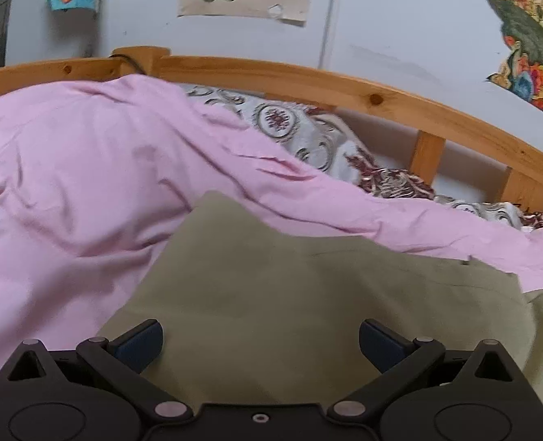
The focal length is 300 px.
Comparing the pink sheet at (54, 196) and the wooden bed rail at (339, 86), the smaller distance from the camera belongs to the pink sheet.
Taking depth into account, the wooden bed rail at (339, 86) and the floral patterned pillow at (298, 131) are 11.5 cm apart.
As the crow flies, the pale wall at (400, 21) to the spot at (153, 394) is 61.8 cm.
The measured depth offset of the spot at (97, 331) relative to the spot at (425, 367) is 8.2 cm.
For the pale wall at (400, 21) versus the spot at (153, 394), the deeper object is the pale wall at (400, 21).
